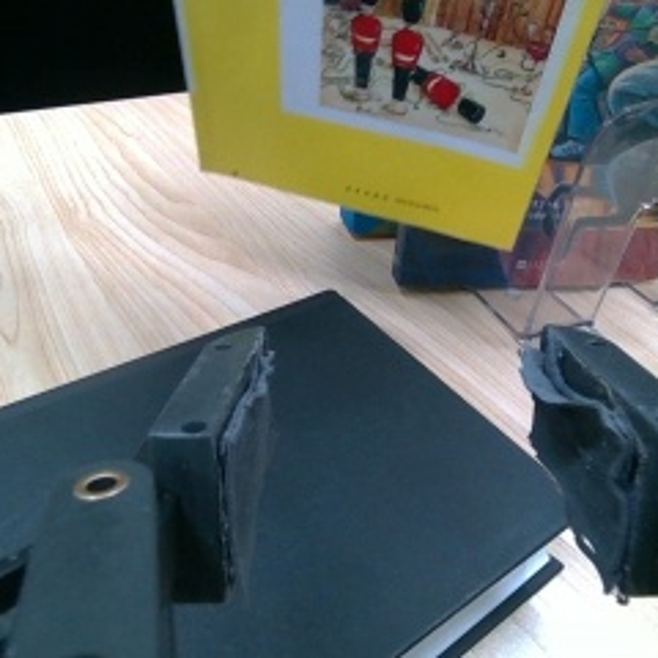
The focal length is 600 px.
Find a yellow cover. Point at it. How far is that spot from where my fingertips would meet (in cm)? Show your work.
Where the fingertips would meet: pixel (401, 374), depth ≈ 11.2 cm
Yellow cover: pixel (431, 171), depth ≈ 26.8 cm
Forward = object depth − fingertip depth = 26.8 − 11.2 = 15.6 cm
Right of the fingertips ≈ 2.6 cm
Down from the fingertips ≈ -8.0 cm
Total distance = √(forward² + right² + down²) = √(15.6² + 2.6² + (-8.0)²) = 17.7 cm
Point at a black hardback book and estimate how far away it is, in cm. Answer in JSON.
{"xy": [409, 519], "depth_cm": 18.2}
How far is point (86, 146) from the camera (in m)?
0.466
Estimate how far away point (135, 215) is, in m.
0.390
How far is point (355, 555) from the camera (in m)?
0.172
